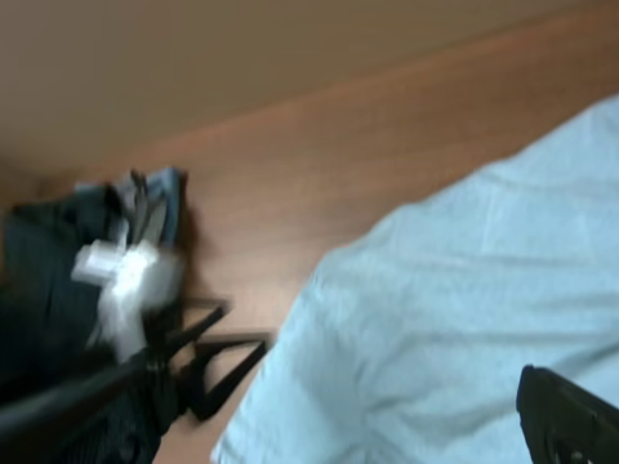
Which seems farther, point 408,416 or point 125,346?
point 408,416

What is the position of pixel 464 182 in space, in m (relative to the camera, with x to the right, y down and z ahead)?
(0.170, -0.054, 0.443)

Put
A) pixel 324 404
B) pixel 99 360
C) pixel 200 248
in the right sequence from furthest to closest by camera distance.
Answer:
pixel 200 248, pixel 324 404, pixel 99 360

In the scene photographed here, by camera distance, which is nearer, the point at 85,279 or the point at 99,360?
the point at 99,360

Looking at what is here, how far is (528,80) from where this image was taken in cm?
44.0

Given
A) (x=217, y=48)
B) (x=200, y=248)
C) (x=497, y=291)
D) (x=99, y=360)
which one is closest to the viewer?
(x=99, y=360)

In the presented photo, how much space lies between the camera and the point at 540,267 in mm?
377

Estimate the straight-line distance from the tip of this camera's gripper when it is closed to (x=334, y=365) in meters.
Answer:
0.38

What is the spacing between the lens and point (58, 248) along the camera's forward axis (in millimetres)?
582

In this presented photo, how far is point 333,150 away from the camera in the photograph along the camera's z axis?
554 millimetres

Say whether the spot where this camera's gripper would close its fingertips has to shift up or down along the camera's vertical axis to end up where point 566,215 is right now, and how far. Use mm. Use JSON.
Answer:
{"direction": "up", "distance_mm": 50}

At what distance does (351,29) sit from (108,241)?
1.354 ft

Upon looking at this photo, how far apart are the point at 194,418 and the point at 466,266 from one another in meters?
0.28

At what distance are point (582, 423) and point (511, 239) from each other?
0.37 metres

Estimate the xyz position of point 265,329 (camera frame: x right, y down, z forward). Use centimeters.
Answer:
(-5.3, 11.9, 52.1)

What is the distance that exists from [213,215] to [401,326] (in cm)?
33.5

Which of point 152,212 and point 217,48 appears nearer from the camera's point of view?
point 217,48

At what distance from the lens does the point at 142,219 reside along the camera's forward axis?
2.026 feet

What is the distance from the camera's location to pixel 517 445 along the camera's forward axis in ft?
1.13

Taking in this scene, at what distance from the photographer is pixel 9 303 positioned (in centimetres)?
27.3

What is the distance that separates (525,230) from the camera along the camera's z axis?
1.296 ft

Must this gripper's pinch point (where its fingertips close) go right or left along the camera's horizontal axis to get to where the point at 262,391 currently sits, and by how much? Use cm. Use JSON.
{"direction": "left", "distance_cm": 6.2}

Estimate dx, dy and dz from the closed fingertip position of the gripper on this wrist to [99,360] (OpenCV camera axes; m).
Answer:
(-0.155, 0.056, 0.213)

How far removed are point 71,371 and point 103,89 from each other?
47.6 centimetres

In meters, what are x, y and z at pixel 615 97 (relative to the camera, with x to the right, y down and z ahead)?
(0.304, -0.134, 0.387)

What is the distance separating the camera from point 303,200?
553 millimetres

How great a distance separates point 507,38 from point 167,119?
521 millimetres
